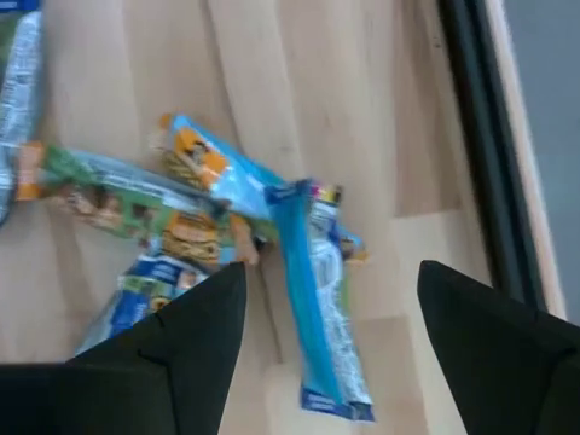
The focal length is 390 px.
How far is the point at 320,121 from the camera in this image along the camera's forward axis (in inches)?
8.93

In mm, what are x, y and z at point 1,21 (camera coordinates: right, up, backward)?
(-148, 101, -205)

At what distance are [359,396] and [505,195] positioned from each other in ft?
0.44

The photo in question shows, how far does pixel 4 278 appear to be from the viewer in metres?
0.22

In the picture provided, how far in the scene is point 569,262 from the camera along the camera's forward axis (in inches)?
42.67

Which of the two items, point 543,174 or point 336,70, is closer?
point 336,70

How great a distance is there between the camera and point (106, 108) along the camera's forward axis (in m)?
0.22

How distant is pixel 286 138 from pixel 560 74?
125.2 centimetres

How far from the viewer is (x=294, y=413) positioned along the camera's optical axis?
0.22 m

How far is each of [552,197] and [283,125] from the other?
3.783 feet

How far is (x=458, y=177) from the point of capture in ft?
0.74

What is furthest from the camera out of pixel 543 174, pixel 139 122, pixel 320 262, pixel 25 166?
pixel 543 174

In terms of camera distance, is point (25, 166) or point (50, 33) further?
point (50, 33)

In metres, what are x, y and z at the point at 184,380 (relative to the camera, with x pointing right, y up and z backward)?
(-0.017, -0.025, -0.062)

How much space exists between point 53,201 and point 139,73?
0.08 metres

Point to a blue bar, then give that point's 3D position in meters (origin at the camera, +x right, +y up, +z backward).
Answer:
[319, 290], at (0.013, -0.033, -0.176)

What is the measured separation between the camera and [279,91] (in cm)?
22.7

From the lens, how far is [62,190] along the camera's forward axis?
20.3cm
